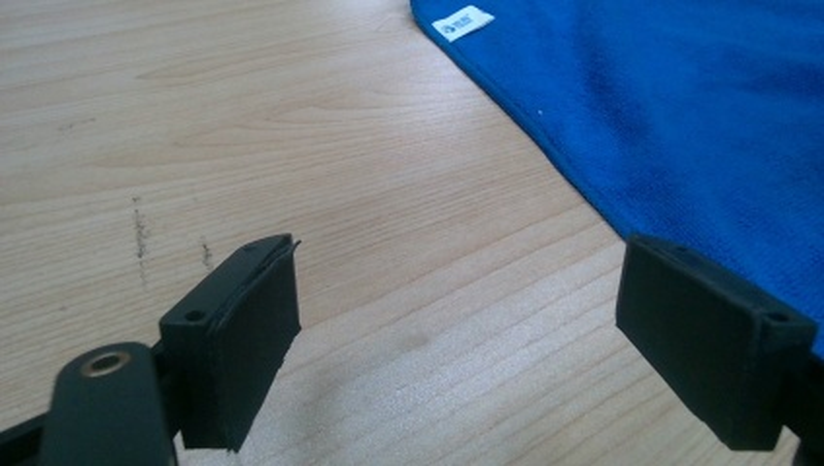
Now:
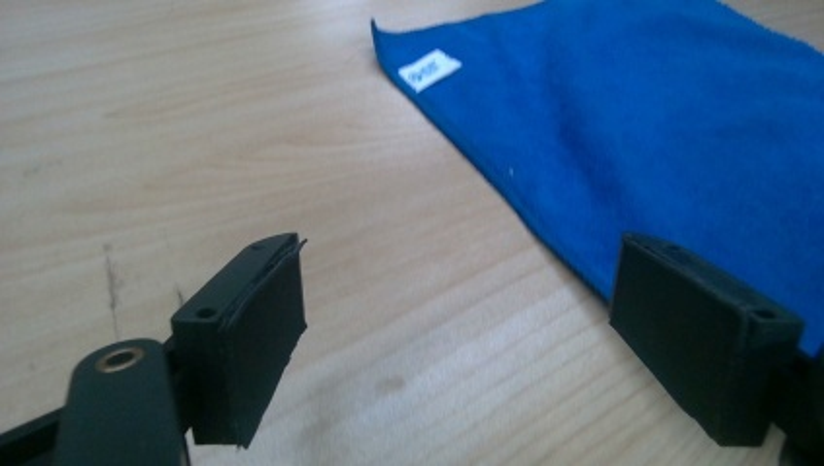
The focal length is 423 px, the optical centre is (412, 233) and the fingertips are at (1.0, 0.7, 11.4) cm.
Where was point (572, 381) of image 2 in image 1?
[605, 345]
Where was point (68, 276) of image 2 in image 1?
[99, 225]
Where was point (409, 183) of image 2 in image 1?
[437, 147]
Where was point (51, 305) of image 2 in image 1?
[82, 252]
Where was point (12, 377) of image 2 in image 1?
[43, 316]
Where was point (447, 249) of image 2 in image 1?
[476, 211]
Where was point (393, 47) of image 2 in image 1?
[428, 3]
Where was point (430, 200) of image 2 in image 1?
[459, 164]
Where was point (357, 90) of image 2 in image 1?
[387, 58]
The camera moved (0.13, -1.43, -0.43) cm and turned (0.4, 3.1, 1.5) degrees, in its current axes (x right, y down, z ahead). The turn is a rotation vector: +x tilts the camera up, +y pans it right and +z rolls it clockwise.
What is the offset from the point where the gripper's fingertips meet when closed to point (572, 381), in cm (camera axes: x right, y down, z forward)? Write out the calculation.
In image 1: (605, 345)
Lens distortion: small
Corrected for the turn = (605, 345) rotated by (-0.4, -3.1, -1.5) degrees = (581, 341)
Shift in y = 341 − 381 = -40 px
Pixels from centre = 341 − 233 = 108 px
Depth = (focal length × move down − pixels from centre × move ahead) ÷ shift = (423 × (-1.43) − 108 × (-0.43)) ÷ (-40) = (-604.89 − (-46.44)) ÷ (-40) = -558.45 ÷ (-40) = 14.0 cm
Right of the camera = (x − centre x) × depth ÷ focal length = (572 − 412) × 14.0 ÷ 423 = 5.3 cm
Down from the camera = (y − centre y) × depth ÷ focal length = (381 − 233) × 14.0 ÷ 423 = 4.9 cm
From the fingertips = (right, down, depth) − fingertips = (5.3, 4.9, 14.0) − (1.0, 0.7, 11.4) = (4.3, 4.2, 2.6) cm
Between the fingers? no
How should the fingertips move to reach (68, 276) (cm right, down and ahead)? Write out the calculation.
In image 1: (99, 225)
Lens distortion: small
Corrected for the turn = (99, 225) rotated by (-0.4, -3.1, -1.5) degrees = (62, 237)
Shift in y = 237 − 276 = -39 px
Pixels from centre = 237 − 233 = 4 px
Depth = (focal length × move down − pixels from centre × move ahead) ÷ shift = (423 × (-1.43) − 4 × (-0.43)) ÷ (-39) = (-604.89 − (-1.72)) ÷ (-39) = -603.17 ÷ (-39) = 15.5 cm
Right of the camera = (x − centre x) × depth ÷ focal length = (68 − 412) × 15.5 ÷ 423 = -12.6 cm
Down from the camera = (y − centre y) × depth ÷ focal length = (276 − 233) × 15.5 ÷ 423 = 1.6 cm
From the fingertips = (right, down, depth) − fingertips = (-12.6, 1.6, 15.5) − (1.0, 0.7, 11.4) = (-13.6, 0.9, 4.1) cm
Between the fingers? no
